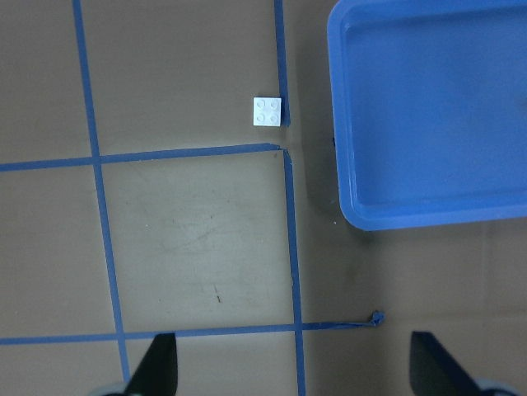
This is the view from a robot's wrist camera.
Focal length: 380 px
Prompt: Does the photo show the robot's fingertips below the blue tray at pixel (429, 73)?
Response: yes

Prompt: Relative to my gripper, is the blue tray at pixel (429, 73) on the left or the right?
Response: right

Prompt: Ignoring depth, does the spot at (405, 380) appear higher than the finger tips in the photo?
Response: no

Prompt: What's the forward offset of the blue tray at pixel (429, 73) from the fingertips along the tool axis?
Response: approximately 0.312 metres

